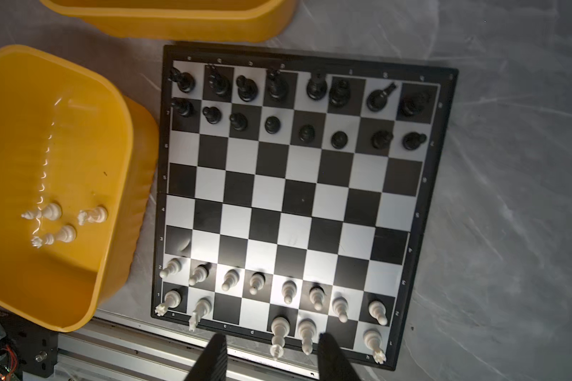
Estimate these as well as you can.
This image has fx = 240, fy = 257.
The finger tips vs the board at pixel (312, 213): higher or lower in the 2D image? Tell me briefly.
The finger tips are lower in the 2D image.
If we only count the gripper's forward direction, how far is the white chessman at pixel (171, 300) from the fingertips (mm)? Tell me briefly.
138 millimetres more.
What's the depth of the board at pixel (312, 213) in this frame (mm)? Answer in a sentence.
I'd say 247 millimetres.
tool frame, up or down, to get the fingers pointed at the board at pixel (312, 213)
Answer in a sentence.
It's down.
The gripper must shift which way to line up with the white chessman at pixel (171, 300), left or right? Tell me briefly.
My answer: left.
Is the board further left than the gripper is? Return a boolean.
False
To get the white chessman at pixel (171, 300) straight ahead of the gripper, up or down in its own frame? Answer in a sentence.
You'd move down.
